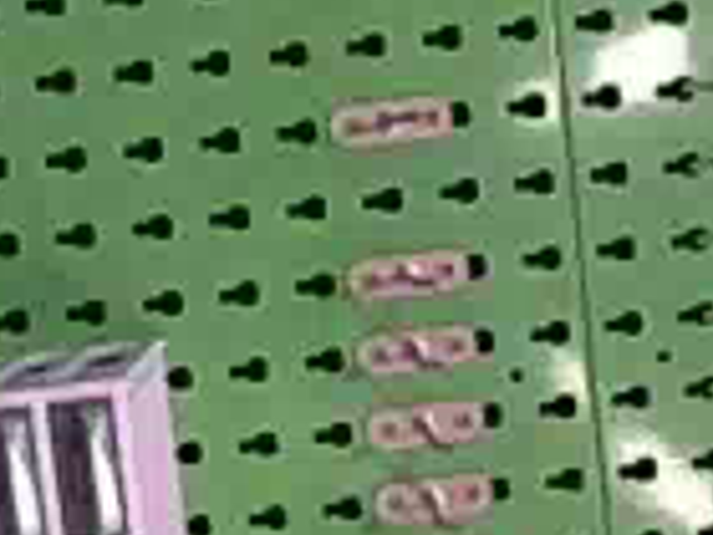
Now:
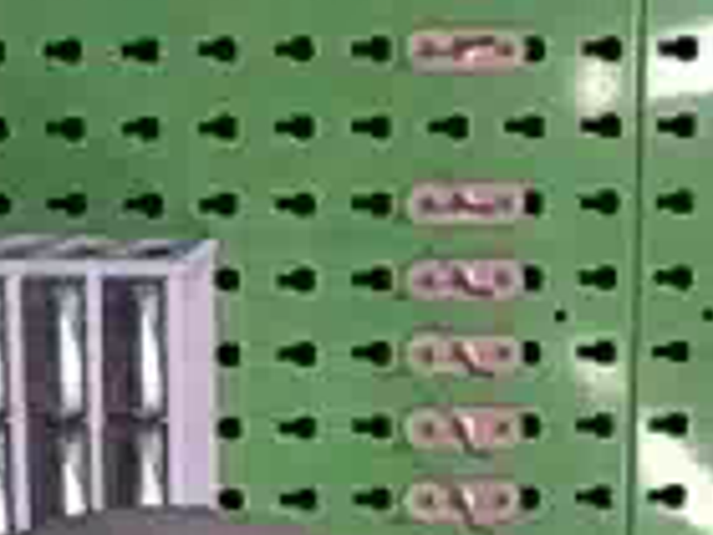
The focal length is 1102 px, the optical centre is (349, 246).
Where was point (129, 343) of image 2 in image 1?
[83, 464]
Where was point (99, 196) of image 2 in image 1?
[41, 310]
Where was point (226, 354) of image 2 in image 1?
[187, 452]
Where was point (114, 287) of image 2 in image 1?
[60, 412]
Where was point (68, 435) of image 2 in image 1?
out of view
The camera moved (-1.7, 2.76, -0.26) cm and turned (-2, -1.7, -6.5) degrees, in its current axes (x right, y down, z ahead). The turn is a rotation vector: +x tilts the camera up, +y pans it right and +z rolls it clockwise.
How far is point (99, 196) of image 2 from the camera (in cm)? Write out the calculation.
In image 1: (41, 310)
Lens distortion: small
Corrected for the turn = (41, 310) rotated by (2, 1.7, 6.5) degrees = (73, 238)
Shift in y = 238 − 196 = 42 px
Pixels from centre = 238 − 246 = -8 px
Depth = (focal length × move down − pixels from centre × move ahead) / shift = (1102 × 2.76 − (-8) × (-0.26)) / 42 = (3041.52 − 2.08) / 42 = 3039.44 / 42 = 72.4 cm
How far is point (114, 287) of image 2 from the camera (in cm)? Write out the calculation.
In image 1: (60, 412)
Lens distortion: small
Corrected for the turn = (60, 412) rotated by (2, 1.7, 6.5) degrees = (81, 340)
Shift in y = 340 − 287 = 53 px
Pixels from centre = 340 − 246 = 94 px
Depth = (focal length × move down − pixels from centre × move ahead) / shift = (1102 × 2.76 − 94 × (-0.26)) / 53 = (3041.52 − (-24.44)) / 53 = 3065.96 / 53 = 57.8 cm
